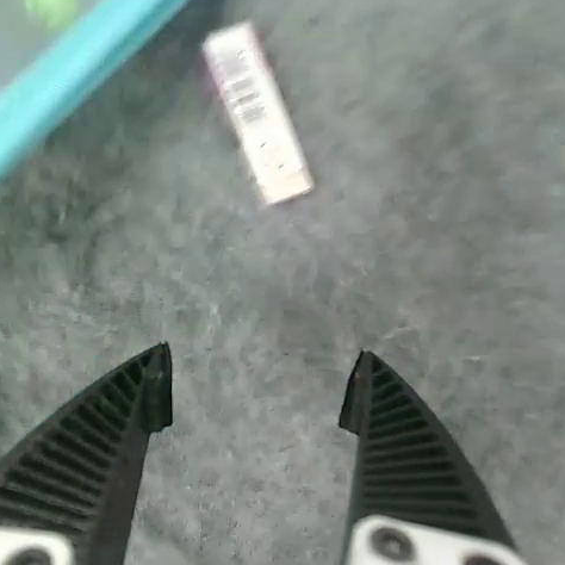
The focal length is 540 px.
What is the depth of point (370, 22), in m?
0.208
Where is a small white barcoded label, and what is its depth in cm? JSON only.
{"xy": [258, 111], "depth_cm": 18.6}
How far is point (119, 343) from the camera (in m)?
0.194
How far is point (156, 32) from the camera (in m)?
0.195
